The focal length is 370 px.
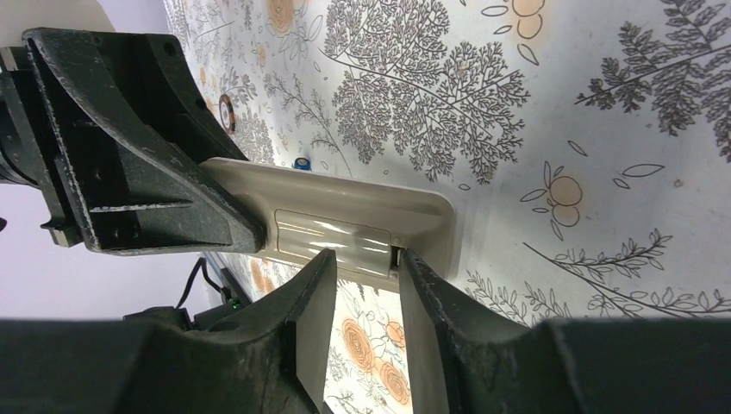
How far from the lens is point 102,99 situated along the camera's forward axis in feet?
0.517

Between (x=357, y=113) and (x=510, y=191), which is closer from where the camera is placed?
(x=510, y=191)

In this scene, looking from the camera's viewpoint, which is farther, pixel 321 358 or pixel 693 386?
pixel 321 358

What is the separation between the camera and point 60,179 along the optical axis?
0.173 metres

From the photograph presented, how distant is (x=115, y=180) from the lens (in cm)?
17.5

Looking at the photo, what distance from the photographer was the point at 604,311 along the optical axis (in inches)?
4.58

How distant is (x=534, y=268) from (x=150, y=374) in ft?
0.421

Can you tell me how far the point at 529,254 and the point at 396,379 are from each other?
141 millimetres

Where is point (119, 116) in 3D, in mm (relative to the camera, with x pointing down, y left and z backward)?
(-41, 108, -160)

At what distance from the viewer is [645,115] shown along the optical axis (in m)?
0.096

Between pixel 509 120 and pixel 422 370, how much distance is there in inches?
3.44

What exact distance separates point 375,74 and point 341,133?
0.046m

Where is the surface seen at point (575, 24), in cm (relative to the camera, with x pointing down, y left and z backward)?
(-5.2, -5.8, -10.4)

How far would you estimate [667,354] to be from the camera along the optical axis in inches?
1.26

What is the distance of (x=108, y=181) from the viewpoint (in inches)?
6.83

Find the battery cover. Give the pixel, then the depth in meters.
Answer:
[333, 234], 0.161 meters

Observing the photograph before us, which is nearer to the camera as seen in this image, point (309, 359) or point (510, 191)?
point (309, 359)

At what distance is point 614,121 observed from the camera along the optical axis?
4.00 inches
